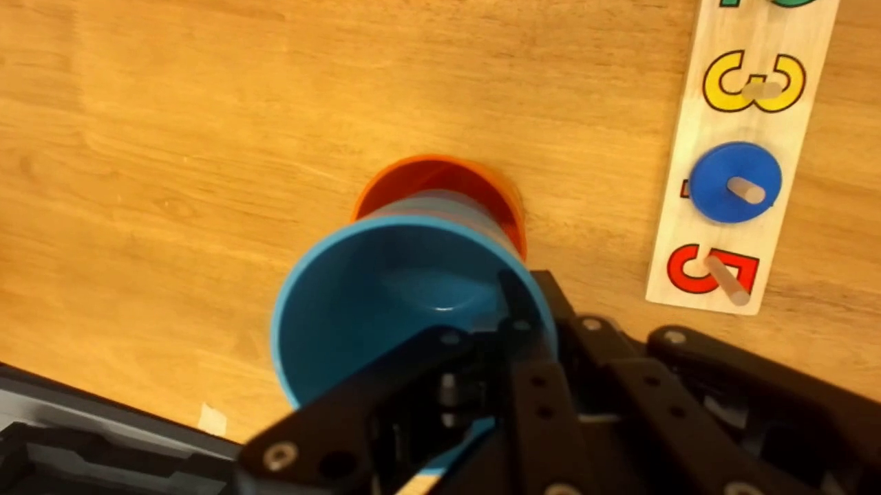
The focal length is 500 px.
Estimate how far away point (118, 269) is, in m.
0.368
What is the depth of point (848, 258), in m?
0.245
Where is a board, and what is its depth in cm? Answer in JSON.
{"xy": [760, 42], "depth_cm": 22.4}
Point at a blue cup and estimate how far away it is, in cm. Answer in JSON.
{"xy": [396, 277], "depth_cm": 21.2}
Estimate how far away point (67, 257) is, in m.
0.378
